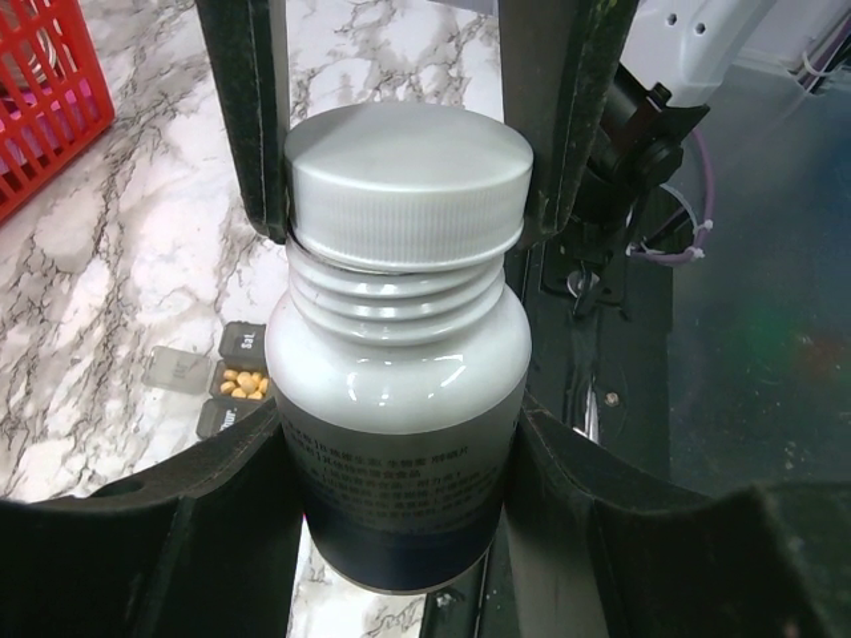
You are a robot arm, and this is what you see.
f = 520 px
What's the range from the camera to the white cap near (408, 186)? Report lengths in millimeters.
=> 66 millimeters
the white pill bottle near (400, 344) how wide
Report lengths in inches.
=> 1.8 inches
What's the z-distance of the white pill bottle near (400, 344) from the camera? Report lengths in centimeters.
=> 7.8 centimeters
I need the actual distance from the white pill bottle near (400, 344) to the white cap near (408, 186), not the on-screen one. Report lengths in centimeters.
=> 2.4 centimeters
